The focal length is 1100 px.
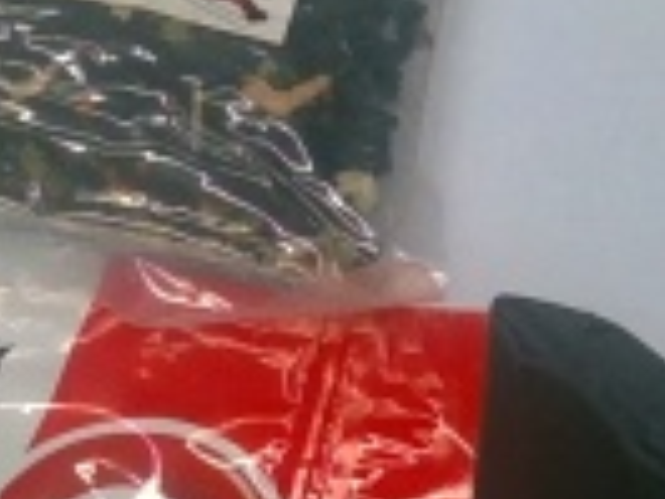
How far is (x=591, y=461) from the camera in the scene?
85mm

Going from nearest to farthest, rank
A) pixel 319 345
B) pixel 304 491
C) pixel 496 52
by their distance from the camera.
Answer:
pixel 304 491 → pixel 319 345 → pixel 496 52

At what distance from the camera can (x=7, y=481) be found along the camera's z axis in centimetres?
20.2

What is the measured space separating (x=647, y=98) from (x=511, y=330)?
0.712 feet

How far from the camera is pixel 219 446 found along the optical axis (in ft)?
0.700

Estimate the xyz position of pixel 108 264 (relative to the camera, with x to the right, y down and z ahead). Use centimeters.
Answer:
(-4.9, 0.3, 23.4)

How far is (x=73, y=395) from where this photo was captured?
8.55 inches

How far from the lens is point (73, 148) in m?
0.235

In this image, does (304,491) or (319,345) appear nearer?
(304,491)

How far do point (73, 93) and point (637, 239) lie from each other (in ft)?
0.438

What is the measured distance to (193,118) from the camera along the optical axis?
0.241 meters

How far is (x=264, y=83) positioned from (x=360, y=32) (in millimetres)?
31

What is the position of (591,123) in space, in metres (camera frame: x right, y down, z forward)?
(0.063, -0.031, 0.294)

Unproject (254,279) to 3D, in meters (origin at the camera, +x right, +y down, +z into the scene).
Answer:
(-0.017, 0.006, 0.232)

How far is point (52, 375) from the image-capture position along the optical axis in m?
0.220

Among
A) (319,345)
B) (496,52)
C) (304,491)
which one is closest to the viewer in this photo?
(304,491)

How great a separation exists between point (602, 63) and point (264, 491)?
0.162 meters

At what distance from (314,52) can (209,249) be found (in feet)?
0.187

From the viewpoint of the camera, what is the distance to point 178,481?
20.8 centimetres

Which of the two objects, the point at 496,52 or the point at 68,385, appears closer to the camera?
the point at 68,385

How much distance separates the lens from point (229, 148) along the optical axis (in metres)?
0.239

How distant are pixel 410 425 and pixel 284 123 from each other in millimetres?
72

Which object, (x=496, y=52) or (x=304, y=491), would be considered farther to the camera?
(x=496, y=52)
